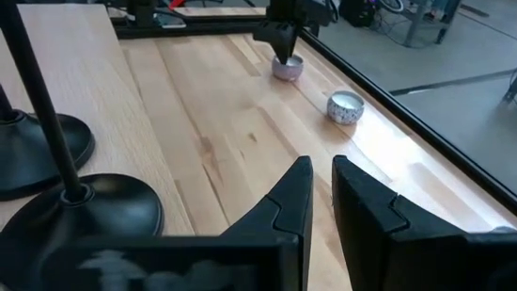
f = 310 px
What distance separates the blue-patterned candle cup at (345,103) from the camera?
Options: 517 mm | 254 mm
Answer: 517 mm
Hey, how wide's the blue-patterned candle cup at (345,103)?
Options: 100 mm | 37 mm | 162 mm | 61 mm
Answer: 61 mm
